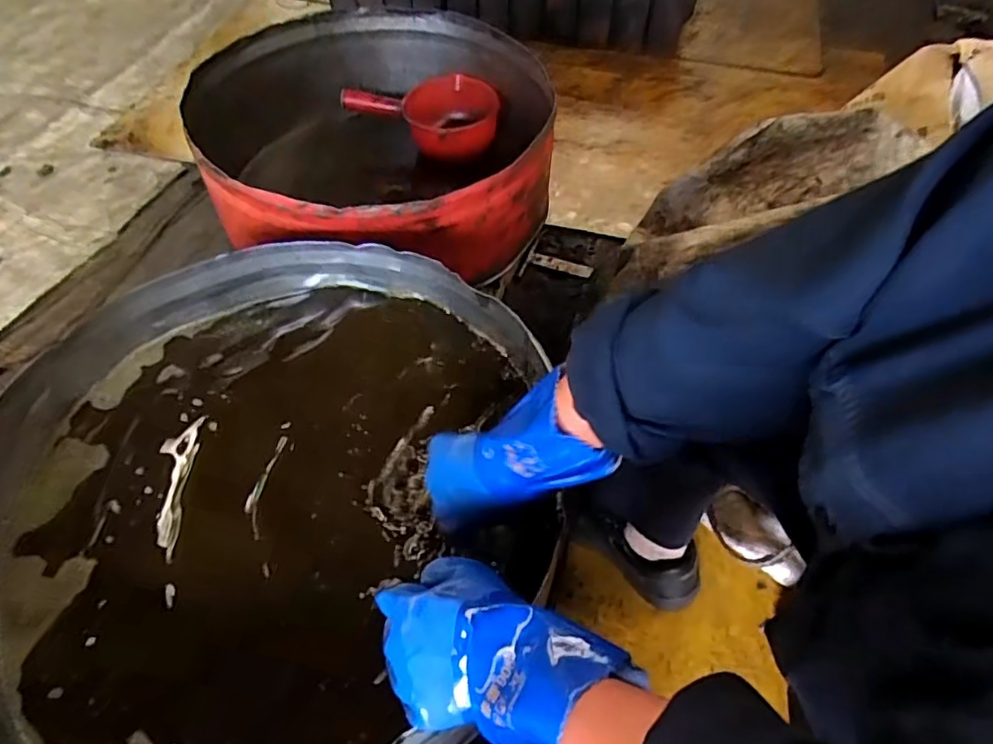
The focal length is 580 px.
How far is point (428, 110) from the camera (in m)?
1.03
